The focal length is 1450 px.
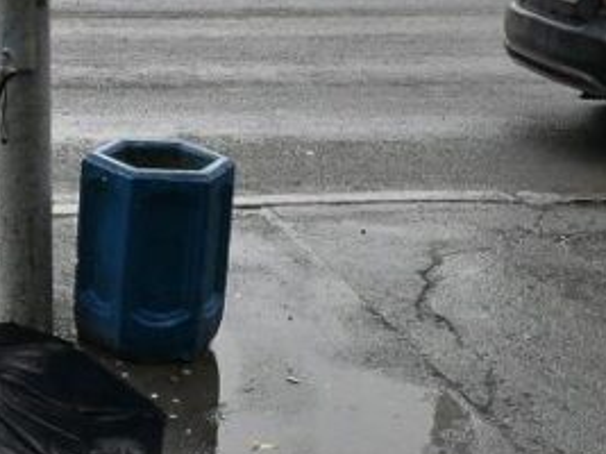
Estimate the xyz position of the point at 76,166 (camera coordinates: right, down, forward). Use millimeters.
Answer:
(-1279, -341, 8099)

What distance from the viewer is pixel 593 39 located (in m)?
8.67

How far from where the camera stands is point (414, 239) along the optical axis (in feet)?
22.9

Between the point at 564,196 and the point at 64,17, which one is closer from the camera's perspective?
the point at 564,196

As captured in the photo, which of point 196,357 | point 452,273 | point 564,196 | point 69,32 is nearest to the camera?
point 196,357

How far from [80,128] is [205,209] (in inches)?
162

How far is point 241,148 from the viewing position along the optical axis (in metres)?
8.67

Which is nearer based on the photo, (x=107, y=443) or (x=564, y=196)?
(x=107, y=443)

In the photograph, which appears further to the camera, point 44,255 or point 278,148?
point 278,148

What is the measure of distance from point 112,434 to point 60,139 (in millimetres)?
4359

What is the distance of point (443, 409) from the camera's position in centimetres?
512

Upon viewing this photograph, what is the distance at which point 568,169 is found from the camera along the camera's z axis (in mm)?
8675

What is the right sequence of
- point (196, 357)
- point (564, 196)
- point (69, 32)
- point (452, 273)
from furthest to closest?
1. point (69, 32)
2. point (564, 196)
3. point (452, 273)
4. point (196, 357)

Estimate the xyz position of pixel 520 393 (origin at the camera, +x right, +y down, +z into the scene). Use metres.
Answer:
(0.78, 0.60, 5.31)

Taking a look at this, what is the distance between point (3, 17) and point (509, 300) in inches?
101

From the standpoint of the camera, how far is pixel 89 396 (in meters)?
4.66

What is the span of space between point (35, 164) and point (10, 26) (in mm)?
497

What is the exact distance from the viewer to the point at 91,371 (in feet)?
15.7

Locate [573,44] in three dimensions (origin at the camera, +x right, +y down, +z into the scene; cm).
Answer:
(160, -109, 883)

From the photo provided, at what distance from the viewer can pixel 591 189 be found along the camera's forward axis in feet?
27.1

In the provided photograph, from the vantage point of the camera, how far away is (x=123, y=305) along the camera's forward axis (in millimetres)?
5084

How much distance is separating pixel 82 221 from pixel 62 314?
25.1 inches

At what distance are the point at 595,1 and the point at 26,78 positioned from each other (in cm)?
469
